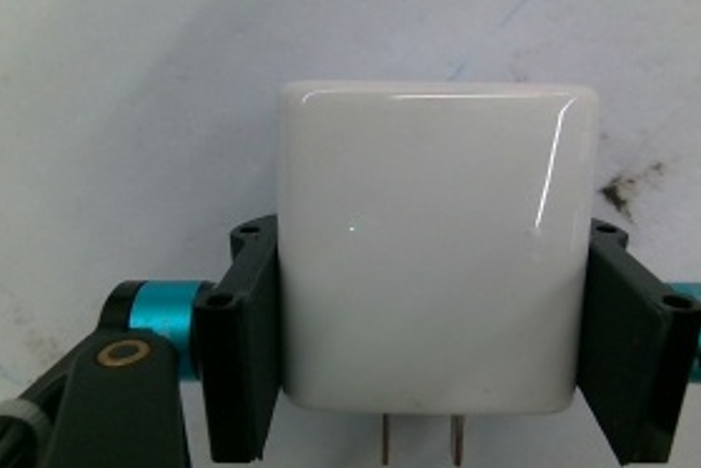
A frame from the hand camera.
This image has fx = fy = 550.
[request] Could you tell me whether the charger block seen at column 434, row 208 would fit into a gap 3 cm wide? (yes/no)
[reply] no
